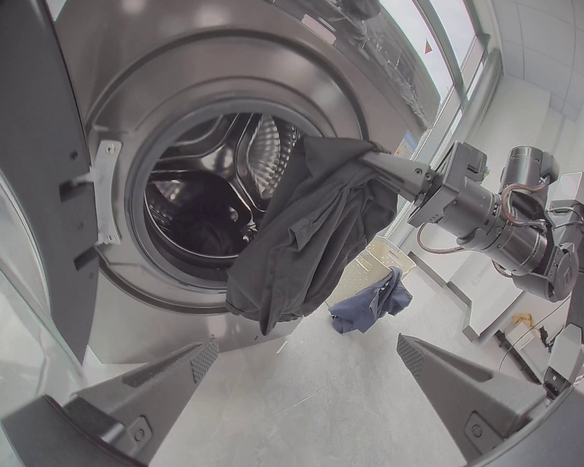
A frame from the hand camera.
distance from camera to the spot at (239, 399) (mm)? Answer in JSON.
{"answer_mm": 403}
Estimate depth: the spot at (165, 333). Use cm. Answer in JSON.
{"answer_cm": 33.0}
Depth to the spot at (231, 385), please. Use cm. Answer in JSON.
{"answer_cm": 43.1}
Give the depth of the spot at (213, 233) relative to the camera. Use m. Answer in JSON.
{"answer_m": 0.461}
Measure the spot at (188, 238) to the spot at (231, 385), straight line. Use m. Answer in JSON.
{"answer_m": 0.415}
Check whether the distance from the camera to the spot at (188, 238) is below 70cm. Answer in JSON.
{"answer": true}
